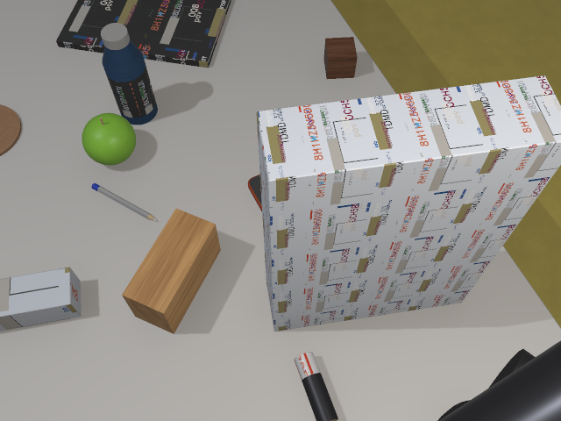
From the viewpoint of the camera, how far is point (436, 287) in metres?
0.588

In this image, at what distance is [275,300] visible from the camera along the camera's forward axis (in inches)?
21.66

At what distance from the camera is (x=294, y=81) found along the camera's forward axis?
2.650 ft

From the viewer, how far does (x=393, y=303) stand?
0.610 metres

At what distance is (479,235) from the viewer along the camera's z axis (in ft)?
1.628

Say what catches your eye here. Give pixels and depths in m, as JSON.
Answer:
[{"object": "bottle", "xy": [128, 75], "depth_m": 0.693}, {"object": "box", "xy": [398, 195], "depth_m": 0.415}]

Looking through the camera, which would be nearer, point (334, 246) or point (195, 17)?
point (334, 246)

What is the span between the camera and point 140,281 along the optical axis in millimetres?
590

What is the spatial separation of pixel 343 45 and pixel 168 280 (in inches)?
15.95

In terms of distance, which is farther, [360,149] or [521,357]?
[521,357]

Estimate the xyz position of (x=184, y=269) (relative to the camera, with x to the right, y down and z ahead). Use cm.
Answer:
(-9.8, 6.0, 59.6)

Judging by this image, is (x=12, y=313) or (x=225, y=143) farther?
(x=225, y=143)

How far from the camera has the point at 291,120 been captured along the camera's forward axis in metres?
0.397

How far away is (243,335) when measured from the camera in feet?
2.052

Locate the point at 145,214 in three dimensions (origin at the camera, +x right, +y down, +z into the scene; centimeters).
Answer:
(-15.9, 0.5, 69.3)

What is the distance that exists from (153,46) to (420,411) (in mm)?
590

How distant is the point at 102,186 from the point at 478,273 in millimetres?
448

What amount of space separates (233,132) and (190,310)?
248 millimetres
